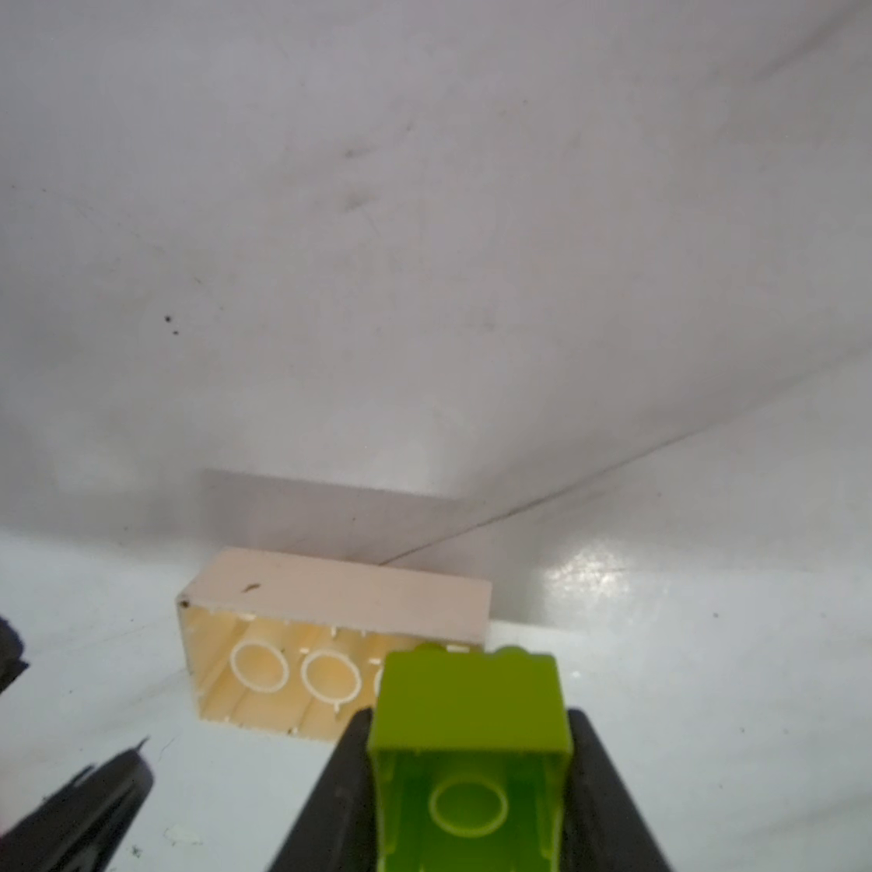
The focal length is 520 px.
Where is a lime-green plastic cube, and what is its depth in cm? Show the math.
Location: (469, 737)
Edges: (372, 763), (567, 768)
Size in the image = √((567 − 372)² + (768 − 763)²) = 195 px
Physical size ≈ 3.0 cm
Distance from the camera = focal length × physical size / size in the image = 520 × 3.0 / 195 = 8.0 cm
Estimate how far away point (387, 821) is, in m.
0.081
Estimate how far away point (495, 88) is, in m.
0.089
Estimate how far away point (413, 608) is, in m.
0.109
